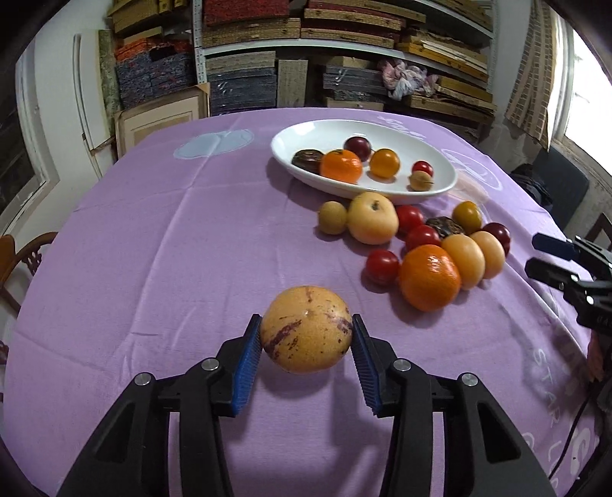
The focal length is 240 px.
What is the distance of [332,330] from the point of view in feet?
0.312

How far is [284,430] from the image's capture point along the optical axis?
106mm

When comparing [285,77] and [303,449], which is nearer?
[303,449]

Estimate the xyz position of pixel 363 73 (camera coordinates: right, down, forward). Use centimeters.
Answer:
(32.8, -108.0, 101.7)

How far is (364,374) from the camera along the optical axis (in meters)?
0.086

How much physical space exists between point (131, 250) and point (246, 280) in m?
0.141

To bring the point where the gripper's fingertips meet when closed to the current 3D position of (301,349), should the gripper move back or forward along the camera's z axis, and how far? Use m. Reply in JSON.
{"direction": "back", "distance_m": 0.039}

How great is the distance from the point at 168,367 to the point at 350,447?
0.406 ft

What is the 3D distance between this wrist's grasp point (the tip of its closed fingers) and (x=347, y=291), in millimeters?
53

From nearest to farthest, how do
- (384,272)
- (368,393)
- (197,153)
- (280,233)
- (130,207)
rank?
(368,393)
(384,272)
(280,233)
(130,207)
(197,153)

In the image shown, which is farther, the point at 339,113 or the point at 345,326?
the point at 339,113

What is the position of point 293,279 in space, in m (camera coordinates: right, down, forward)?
(-0.010, 0.015, 0.178)

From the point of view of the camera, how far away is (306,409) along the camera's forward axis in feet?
0.379

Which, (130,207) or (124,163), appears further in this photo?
(124,163)

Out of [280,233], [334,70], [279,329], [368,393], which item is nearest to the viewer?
[368,393]

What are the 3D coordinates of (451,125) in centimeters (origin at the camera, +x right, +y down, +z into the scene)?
(95.7, -89.3, 115.0)

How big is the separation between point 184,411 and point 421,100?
1.538 metres

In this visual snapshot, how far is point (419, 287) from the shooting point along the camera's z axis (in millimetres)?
138

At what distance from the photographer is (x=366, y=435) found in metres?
0.104

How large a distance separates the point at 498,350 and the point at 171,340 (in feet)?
0.820

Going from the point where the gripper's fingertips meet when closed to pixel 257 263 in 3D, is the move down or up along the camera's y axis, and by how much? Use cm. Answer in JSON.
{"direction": "up", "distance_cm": 3.2}

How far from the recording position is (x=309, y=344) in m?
0.092

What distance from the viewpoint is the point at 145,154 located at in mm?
391

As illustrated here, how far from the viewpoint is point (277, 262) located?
189mm

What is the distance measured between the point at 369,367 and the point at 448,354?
9.9 centimetres

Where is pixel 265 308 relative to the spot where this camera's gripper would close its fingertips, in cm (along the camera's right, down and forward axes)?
(-2.9, -0.1, 3.0)

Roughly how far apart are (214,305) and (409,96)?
1.455 meters
